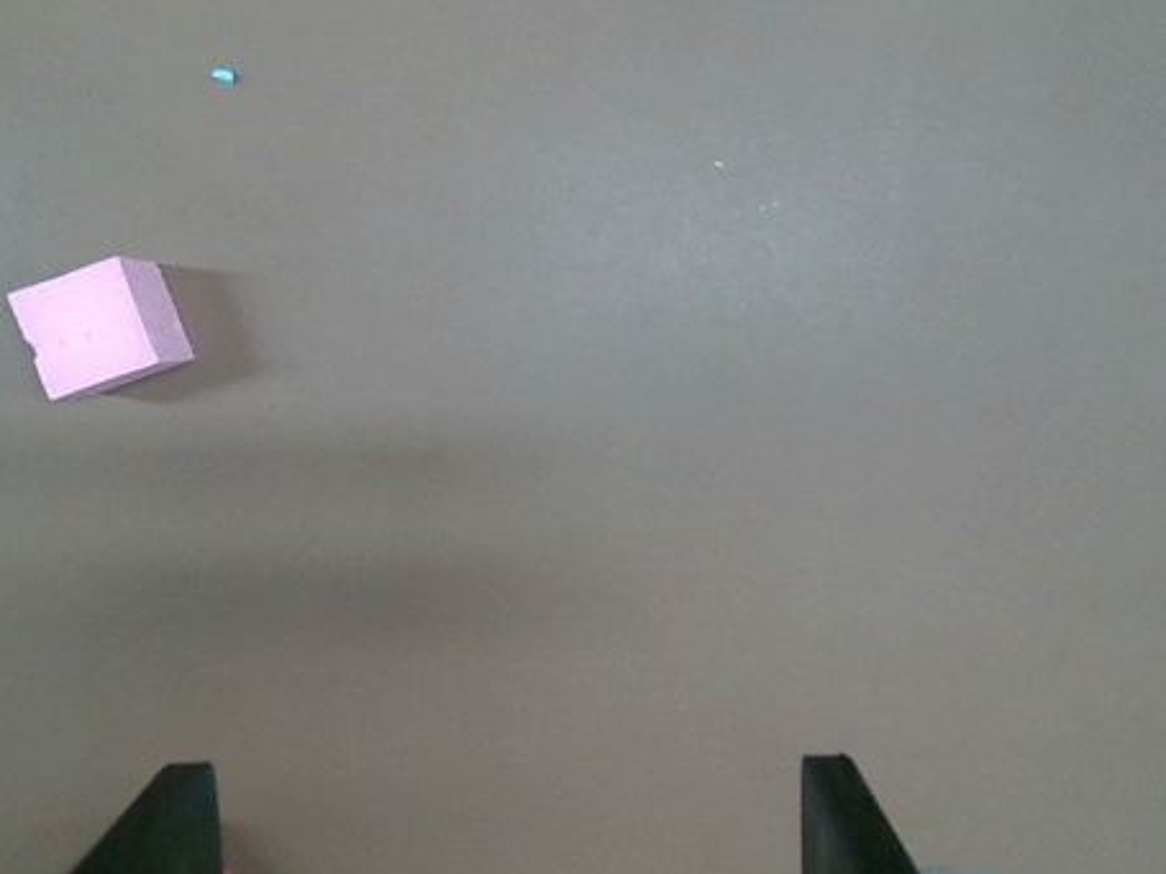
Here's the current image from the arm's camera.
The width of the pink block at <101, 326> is 7.2 cm.
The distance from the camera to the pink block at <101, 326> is 51.6 cm.
